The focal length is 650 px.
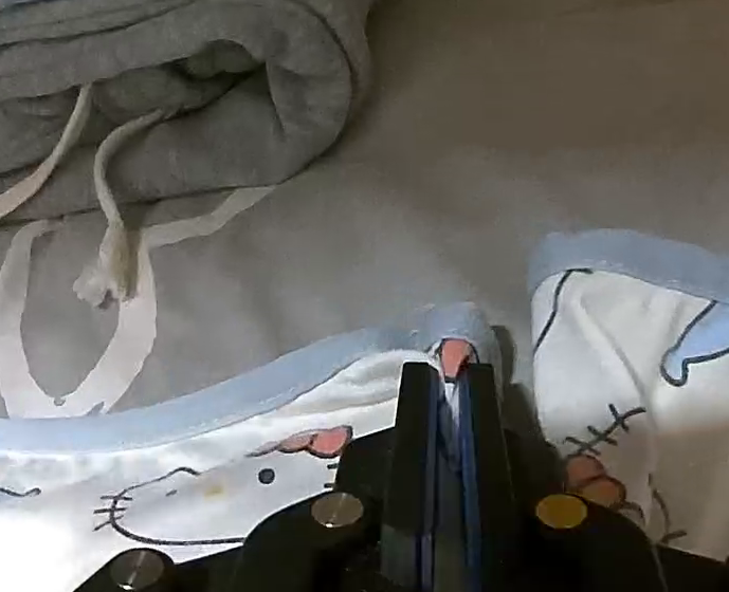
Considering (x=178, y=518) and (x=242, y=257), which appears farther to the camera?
(x=242, y=257)

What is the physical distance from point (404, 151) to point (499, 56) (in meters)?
0.054

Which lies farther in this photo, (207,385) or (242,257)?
(242,257)

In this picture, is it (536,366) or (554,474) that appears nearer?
(554,474)

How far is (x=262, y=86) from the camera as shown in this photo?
0.215 m

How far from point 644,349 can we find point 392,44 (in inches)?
6.45

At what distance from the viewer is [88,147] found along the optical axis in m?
0.228

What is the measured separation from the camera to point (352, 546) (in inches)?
3.19

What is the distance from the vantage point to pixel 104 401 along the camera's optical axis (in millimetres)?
170

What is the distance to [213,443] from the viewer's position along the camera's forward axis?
0.444ft

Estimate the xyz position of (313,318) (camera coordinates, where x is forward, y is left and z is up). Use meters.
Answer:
(0.167, 0.013, -0.006)

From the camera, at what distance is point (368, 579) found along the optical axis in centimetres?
7.8

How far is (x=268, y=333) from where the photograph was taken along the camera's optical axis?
0.169m

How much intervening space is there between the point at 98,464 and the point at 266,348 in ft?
0.173

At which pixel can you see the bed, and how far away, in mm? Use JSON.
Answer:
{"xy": [605, 94], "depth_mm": 185}

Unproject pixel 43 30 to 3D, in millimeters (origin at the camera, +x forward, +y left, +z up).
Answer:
(199, 118, 90)

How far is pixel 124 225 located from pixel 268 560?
0.167m

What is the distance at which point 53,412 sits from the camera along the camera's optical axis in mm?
172
